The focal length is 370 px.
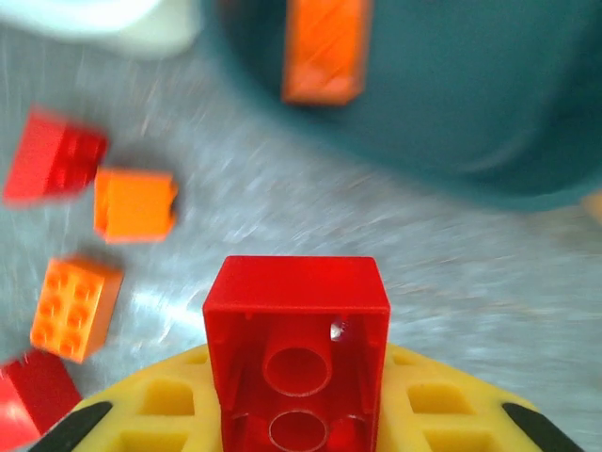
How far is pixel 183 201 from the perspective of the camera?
201 millimetres

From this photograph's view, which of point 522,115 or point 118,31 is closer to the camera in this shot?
point 118,31

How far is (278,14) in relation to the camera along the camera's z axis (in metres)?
0.178

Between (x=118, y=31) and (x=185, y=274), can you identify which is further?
(x=185, y=274)

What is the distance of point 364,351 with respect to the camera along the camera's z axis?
65 millimetres

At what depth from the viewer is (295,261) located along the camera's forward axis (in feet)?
0.240

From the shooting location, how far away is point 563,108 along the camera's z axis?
6.38 inches

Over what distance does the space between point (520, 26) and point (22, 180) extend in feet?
0.817

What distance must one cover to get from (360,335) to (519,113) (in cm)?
16.3

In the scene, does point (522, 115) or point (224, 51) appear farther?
point (522, 115)

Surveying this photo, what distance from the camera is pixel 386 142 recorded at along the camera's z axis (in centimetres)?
18.4

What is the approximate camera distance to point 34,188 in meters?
0.175

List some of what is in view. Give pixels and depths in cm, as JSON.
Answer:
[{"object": "orange brick", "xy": [324, 52], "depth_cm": 17.1}, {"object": "red brick", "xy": [297, 320], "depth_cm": 6.3}]

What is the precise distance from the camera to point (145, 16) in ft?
0.440

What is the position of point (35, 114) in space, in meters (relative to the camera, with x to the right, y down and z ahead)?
(-0.126, -0.051, 0.170)

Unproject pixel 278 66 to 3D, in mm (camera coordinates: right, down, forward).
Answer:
(-13, -78, 183)

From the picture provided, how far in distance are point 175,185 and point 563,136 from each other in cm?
18.4
